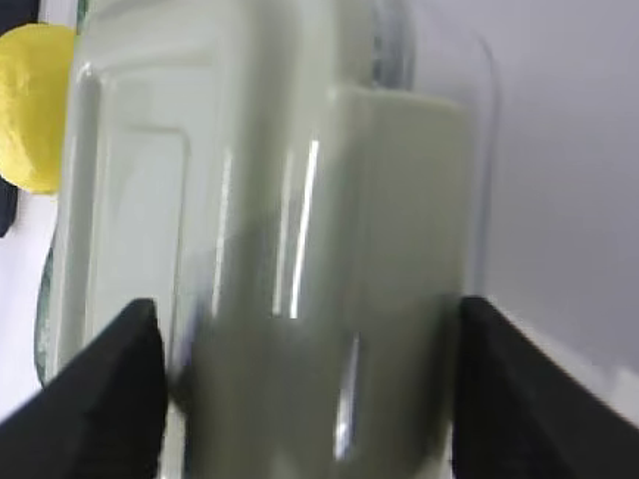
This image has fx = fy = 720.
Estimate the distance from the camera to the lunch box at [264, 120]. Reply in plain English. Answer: It's about 9 centimetres away.
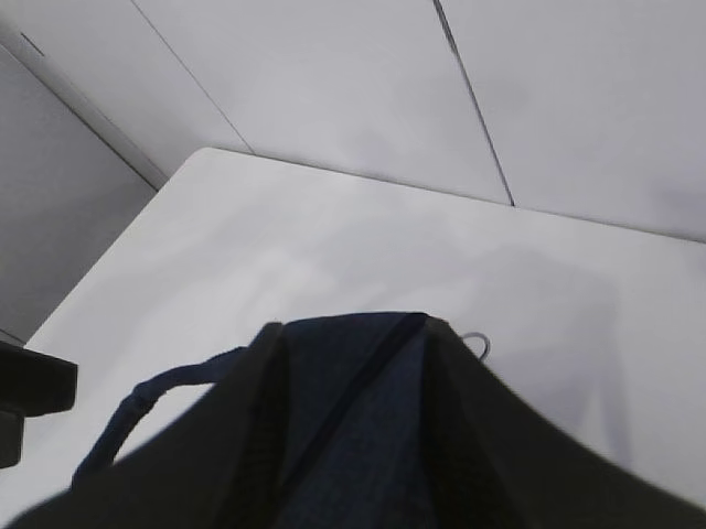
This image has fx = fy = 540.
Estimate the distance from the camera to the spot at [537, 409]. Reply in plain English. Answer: It's about 36 centimetres away.
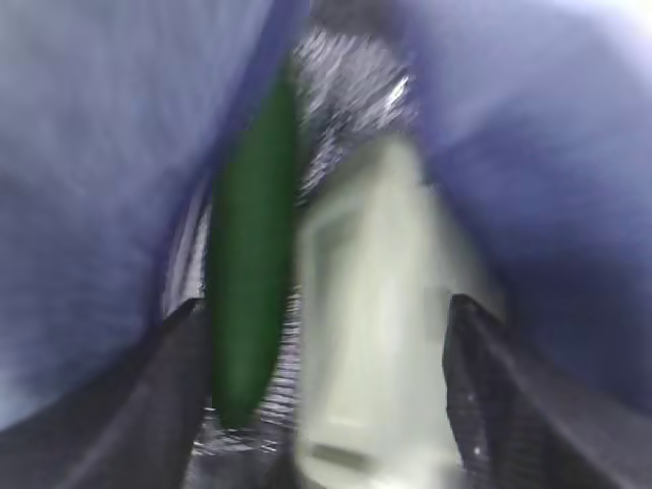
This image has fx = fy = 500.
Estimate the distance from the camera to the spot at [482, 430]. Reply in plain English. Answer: It's about 9 centimetres away.
